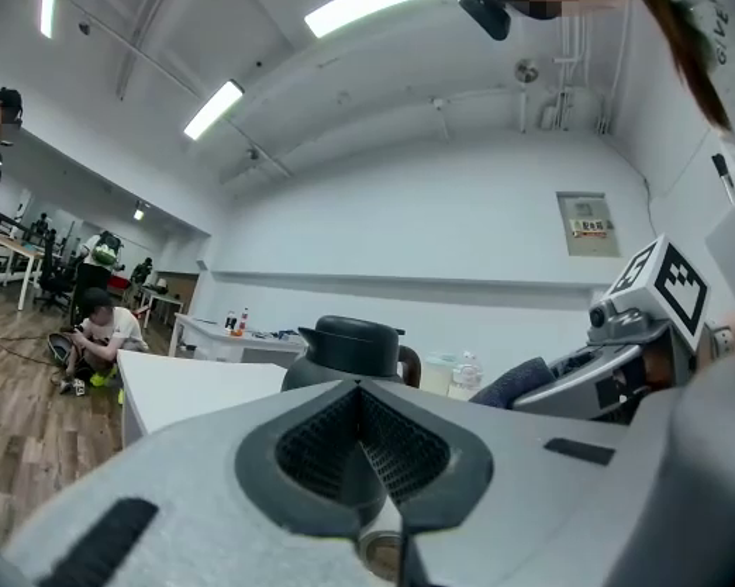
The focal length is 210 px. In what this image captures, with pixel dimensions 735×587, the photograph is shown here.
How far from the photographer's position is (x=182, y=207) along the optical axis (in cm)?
281.0

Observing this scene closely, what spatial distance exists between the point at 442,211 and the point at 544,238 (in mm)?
874

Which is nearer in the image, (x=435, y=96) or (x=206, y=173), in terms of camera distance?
(x=435, y=96)

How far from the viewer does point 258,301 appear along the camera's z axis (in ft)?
8.627

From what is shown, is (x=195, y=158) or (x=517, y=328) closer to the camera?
(x=517, y=328)

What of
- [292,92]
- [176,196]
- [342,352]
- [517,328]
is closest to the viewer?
[342,352]

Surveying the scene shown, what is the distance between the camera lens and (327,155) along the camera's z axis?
8.359 feet

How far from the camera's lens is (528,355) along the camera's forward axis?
1.354m

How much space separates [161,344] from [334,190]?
3.777 meters

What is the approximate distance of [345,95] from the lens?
1.805m

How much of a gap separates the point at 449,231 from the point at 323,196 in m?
1.639

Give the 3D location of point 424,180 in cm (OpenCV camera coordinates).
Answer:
(58.2, -111.9, 193.0)

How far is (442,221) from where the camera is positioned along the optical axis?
1758mm

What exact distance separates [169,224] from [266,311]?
192.28 inches

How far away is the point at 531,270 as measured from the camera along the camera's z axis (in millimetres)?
1378

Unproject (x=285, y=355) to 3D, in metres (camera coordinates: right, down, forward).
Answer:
(-0.883, 0.682, 2.177)

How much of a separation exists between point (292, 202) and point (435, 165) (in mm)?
1951

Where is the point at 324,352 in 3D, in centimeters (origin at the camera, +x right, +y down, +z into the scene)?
(-3.9, 5.5, 19.0)

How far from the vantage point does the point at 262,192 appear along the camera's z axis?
3.189m

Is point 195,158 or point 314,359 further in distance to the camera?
point 195,158

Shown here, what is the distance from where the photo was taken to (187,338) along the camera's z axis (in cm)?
312.3

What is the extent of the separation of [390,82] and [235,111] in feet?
6.588

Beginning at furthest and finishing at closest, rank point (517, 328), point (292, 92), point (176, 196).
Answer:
point (176, 196) > point (292, 92) > point (517, 328)
